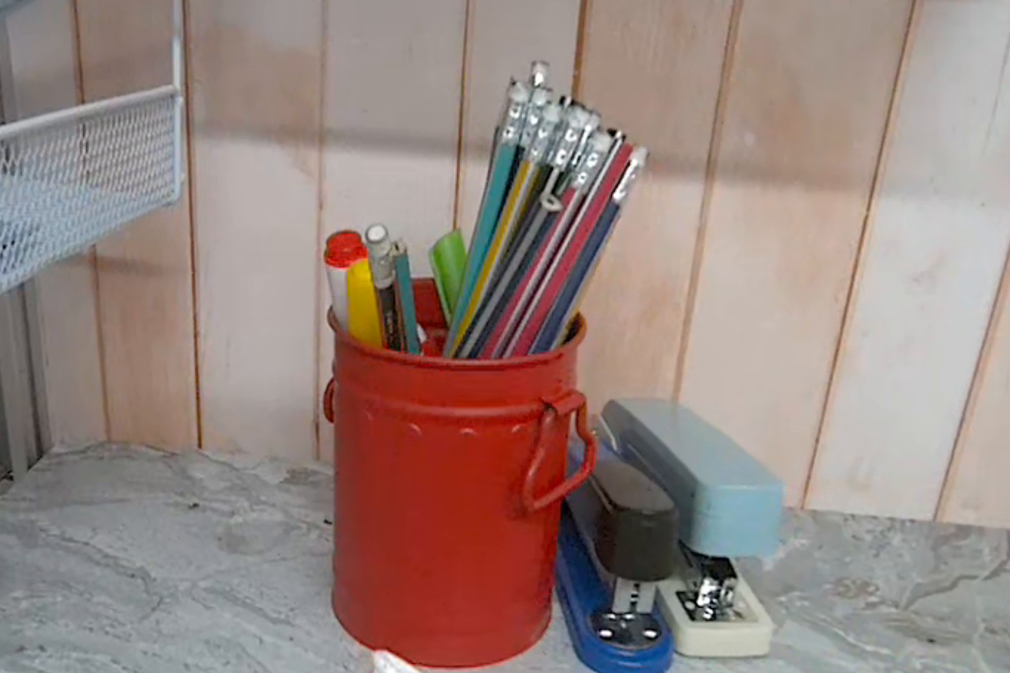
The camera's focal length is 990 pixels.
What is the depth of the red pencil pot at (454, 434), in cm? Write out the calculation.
Real size ≈ 11.0 cm
Edge pixels: (455, 359), (468, 666)
Size in the image = √((468 - 455)² + (666 - 359)²) = 307 px
Distance = focal length · real size / size in the image = 990 · 11.0 / 307 = 35.5 cm
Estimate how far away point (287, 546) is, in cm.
44.3
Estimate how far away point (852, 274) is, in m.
0.455
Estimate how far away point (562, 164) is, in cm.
32.8
